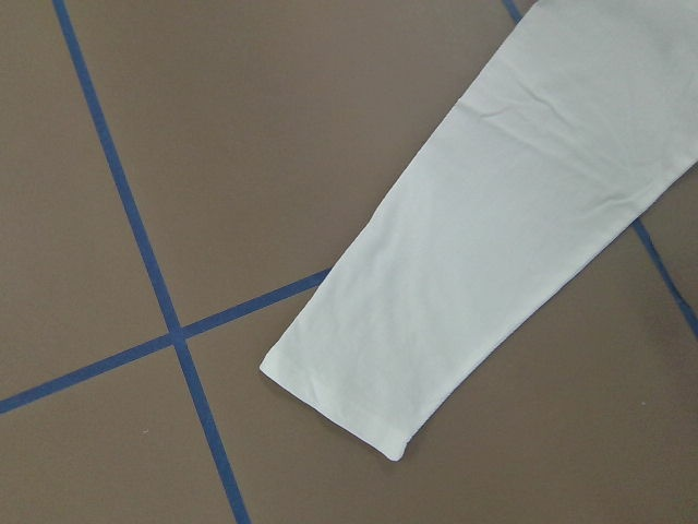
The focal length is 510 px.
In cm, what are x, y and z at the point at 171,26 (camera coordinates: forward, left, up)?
(47.1, 16.5, 22.1)

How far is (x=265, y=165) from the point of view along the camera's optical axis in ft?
1.45

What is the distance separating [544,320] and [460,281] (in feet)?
0.25

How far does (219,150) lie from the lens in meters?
0.44

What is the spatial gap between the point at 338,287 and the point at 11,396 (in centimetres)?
26.9

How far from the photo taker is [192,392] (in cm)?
39.7

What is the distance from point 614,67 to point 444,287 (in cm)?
27.1

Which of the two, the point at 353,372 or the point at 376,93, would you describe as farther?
the point at 376,93

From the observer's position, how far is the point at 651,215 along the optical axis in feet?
1.45

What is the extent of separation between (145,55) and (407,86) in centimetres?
24.1

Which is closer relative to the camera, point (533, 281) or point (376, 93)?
point (533, 281)

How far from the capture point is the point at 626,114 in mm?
463

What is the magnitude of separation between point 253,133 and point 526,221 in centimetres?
24.9

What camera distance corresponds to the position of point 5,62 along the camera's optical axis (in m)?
0.46

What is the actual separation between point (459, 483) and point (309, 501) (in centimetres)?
11.5

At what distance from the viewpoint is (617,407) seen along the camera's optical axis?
1.324 feet

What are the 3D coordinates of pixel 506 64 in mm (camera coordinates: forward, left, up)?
(471, -146, 186)

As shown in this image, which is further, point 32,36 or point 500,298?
point 32,36

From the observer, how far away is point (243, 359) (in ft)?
1.33

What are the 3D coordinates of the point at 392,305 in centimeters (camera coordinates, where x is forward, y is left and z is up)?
(41.5, -3.5, -3.3)

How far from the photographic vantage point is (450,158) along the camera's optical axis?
447mm
